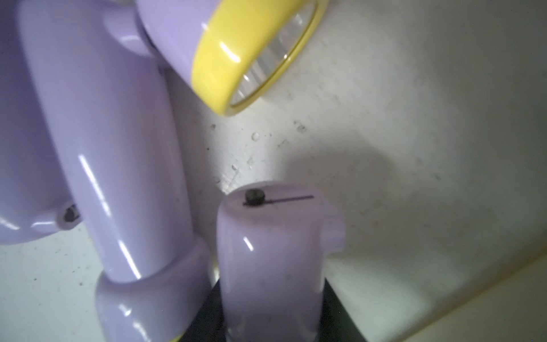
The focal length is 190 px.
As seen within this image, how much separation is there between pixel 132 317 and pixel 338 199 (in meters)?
0.094

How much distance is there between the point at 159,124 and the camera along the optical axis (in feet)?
0.228

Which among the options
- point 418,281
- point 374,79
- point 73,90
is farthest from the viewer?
point 418,281

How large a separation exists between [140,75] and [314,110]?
65 millimetres

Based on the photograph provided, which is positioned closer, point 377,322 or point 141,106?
point 141,106

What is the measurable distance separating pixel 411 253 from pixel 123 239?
0.131 m

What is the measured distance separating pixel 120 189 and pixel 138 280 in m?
0.033

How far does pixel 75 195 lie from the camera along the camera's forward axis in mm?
66

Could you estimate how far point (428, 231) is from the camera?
9.6 cm

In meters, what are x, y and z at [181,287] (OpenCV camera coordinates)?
(-0.035, 0.043, 0.075)

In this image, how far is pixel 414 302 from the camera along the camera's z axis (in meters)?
0.110

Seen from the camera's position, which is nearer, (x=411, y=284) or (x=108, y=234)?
(x=108, y=234)

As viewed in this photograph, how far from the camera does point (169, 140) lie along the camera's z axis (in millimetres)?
74

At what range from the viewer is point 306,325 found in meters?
0.064

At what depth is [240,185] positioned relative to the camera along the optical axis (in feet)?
0.318

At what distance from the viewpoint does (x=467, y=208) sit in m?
0.092

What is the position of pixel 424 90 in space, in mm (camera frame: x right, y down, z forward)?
(62, -30, 78)
